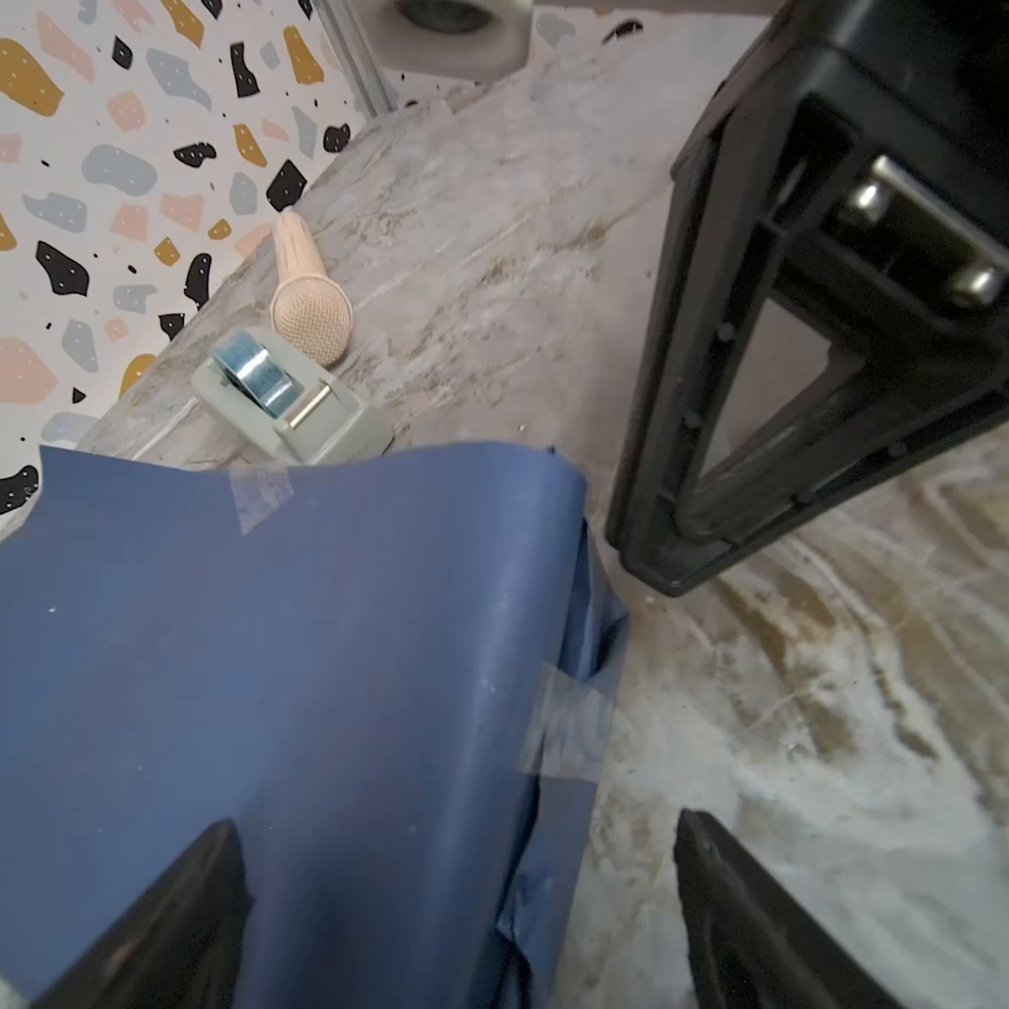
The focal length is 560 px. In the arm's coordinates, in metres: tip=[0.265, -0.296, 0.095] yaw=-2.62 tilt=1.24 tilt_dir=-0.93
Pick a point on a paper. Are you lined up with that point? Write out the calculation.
Paper: pixel (236, 666)
Where the gripper would land if lowered vertically: (458, 860)
Error right in the picture ~ -0.055 m
Error up in the picture ~ 0.044 m
Picture right, in the arm's axes = (cos(yaw), sin(yaw)) = (cos(-2.62), sin(-2.62)) = (-0.867, -0.498)
Picture up, in the arm's axes = (-sin(yaw), cos(yaw)) = (0.498, -0.867)
Move = error right * picture right + error up * picture up = -0.055 * (-0.867, -0.498) + 0.044 * (0.498, -0.867) = (0.070, -0.011) m
Goal = tip + move = (0.265, -0.296) + (0.070, -0.011) = (0.335, -0.307) m
Distance to move = sqrt(0.070**2 + (-0.011)**2) = 0.071 m
Lined up (within 0.02 m)? 0.071 >= 0.02, so no
